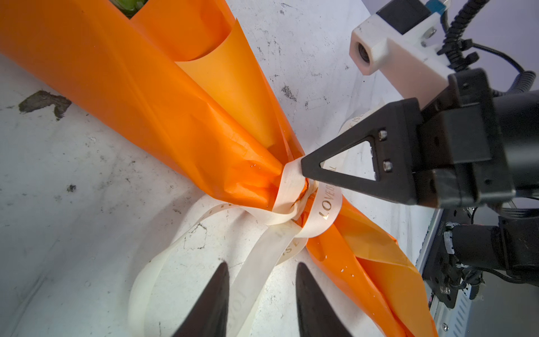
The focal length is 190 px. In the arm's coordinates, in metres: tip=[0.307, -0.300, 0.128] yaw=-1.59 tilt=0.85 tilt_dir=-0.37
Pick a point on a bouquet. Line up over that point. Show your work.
Bouquet: at (146, 96)
Going straight down, the gripper lands at: (221, 254)
Offset right in the image: about -0.071 m
Offset up in the image: about 0.100 m
Image right, in the arm's axes = (cos(yaw), sin(yaw)) = (cos(-1.59), sin(-1.59)) = (-0.019, -1.000)
Image up, in the arm's axes = (-sin(yaw), cos(yaw)) = (1.000, -0.019)
Move = offset right * image right + offset up * image up = -0.071 * (-0.019, -1.000) + 0.100 * (1.000, -0.019) = (0.101, 0.069) m
Goal = tip + move = (0.307, -0.300) + (0.101, 0.069) = (0.408, -0.231) m
Length of the move = sqrt(0.101^2 + 0.069^2) = 0.122 m
Lined up before moving (within 0.02 m)? 0.122 >= 0.02, so no
